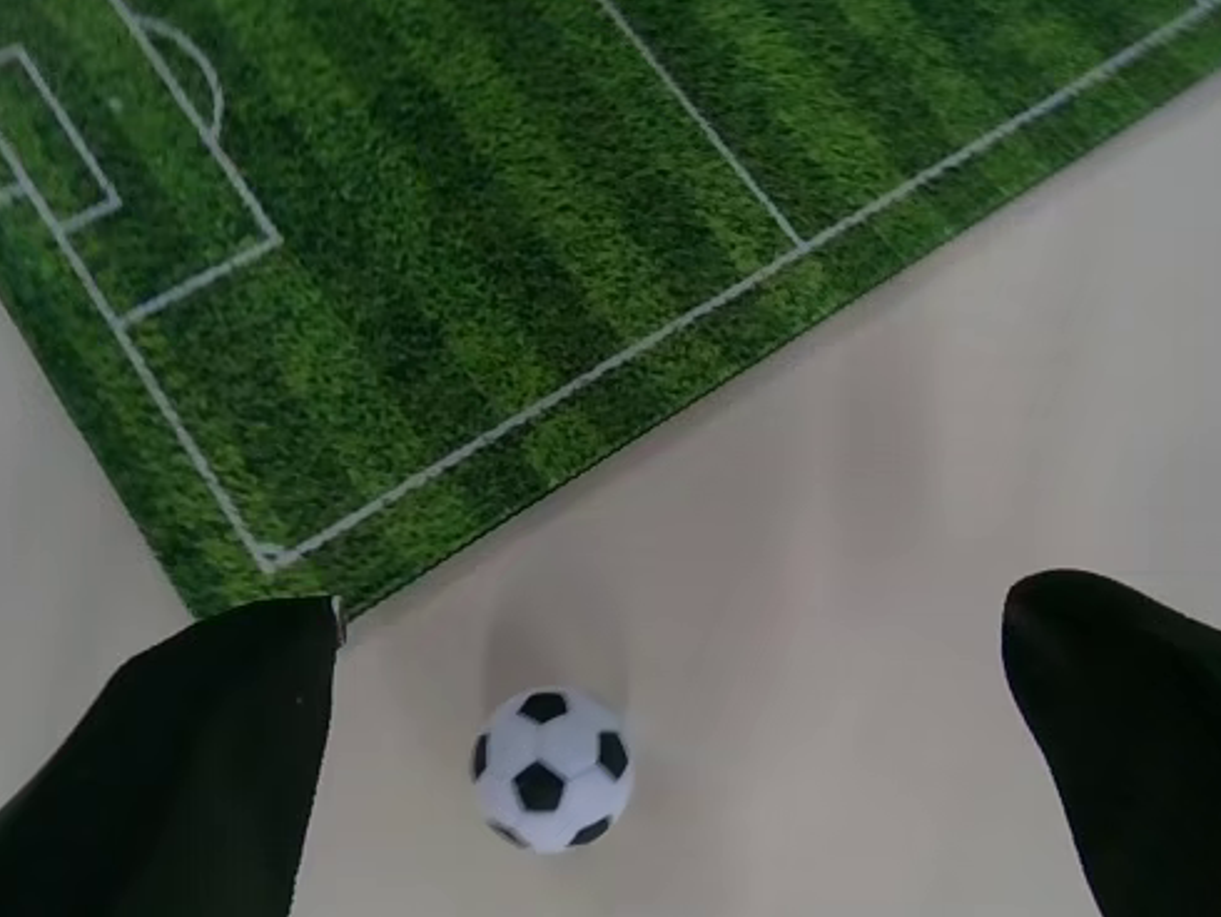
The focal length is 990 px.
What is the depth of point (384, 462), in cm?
15.3
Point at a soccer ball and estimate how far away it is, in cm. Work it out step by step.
Location: (551, 768)
Edges: (530, 694), (573, 845)
Apparent size = √((573 − 530)² + (845 − 694)²) = 157 px
Physical size ≈ 2.0 cm
Distance from the camera = focal length × physical size / apparent size = 990 × 2.0 / 157 = 12.6 cm
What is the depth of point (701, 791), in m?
0.15
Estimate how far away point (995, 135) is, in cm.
19.0
